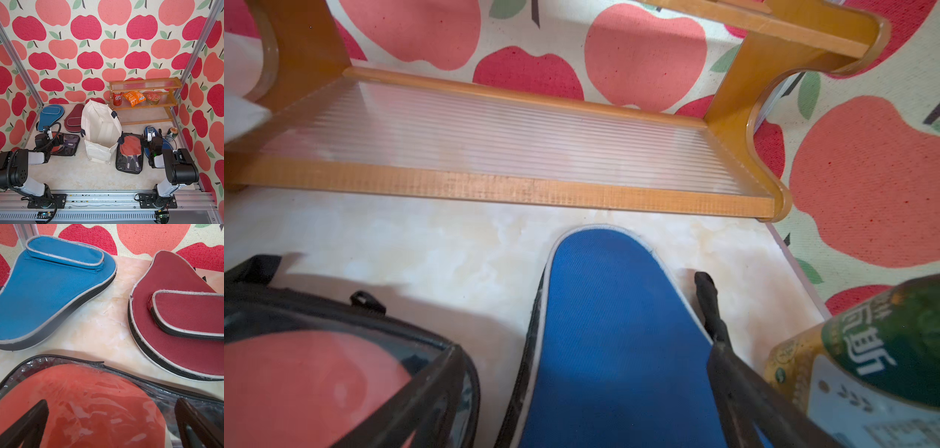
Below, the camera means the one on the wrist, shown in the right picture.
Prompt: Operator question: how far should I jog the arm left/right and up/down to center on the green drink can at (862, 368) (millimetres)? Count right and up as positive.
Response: +127, -21

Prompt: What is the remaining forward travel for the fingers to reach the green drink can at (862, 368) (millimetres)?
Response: 12

